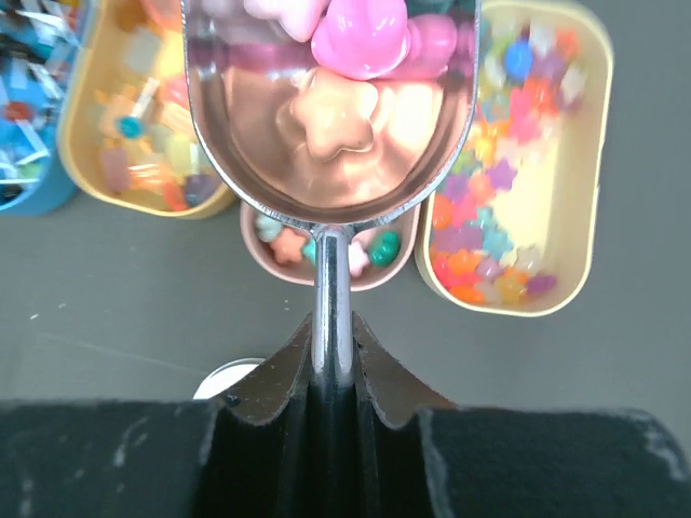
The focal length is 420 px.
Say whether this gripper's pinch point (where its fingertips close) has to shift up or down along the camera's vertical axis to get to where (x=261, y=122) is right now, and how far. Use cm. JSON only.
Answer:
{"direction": "up", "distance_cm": 5.4}

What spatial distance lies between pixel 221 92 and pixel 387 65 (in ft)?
0.129

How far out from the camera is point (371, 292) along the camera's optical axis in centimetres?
29.1

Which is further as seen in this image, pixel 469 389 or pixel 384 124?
pixel 469 389

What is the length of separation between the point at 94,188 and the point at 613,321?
0.352 meters

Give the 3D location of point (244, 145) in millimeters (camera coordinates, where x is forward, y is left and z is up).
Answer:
(102, 24, 28)

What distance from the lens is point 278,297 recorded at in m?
0.287

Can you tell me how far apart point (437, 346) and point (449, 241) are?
74mm

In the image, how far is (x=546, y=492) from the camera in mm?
31

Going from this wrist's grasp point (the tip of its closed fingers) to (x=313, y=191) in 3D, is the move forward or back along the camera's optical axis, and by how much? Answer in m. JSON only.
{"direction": "back", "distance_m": 0.048}

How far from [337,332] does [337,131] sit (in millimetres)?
47

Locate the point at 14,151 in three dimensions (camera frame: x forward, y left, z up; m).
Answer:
(0.270, 0.213, 0.072)

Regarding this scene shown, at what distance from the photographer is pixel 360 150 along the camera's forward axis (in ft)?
0.328

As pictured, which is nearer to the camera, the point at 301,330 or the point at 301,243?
the point at 301,330

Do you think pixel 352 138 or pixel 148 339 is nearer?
pixel 352 138

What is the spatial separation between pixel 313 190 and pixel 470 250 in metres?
0.203

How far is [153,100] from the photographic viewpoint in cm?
27.2

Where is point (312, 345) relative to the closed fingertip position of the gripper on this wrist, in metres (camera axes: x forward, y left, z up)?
(-0.042, 0.005, -0.001)

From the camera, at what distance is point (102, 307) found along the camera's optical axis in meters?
0.282

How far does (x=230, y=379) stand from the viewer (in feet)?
0.904

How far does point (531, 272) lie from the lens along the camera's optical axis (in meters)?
0.285

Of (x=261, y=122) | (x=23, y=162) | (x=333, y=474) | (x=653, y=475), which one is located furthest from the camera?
(x=23, y=162)

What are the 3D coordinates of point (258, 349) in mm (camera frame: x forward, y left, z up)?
(287, 59, -59)

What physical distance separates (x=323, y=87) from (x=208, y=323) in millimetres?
221

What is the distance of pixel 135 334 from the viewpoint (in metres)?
0.283

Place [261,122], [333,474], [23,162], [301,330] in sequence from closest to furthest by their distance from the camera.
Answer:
[333,474] → [261,122] → [301,330] → [23,162]

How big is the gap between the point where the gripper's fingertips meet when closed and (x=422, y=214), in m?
0.128
